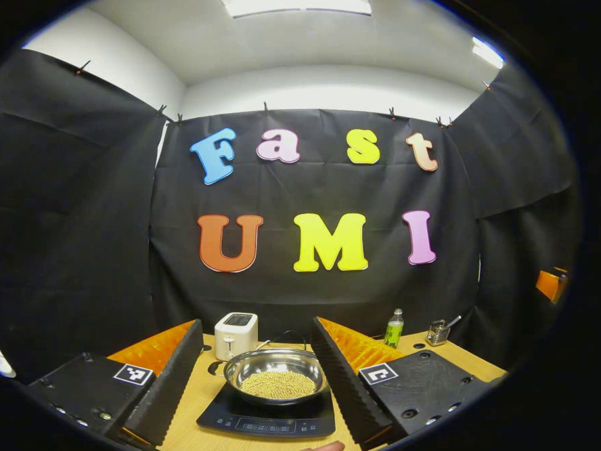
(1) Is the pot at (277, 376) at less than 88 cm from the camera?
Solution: yes
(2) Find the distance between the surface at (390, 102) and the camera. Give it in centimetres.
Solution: About 162.6 cm from the camera.
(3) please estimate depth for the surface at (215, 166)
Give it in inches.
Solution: I'd estimate 40.9 in.
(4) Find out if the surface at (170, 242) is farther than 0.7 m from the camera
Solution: yes
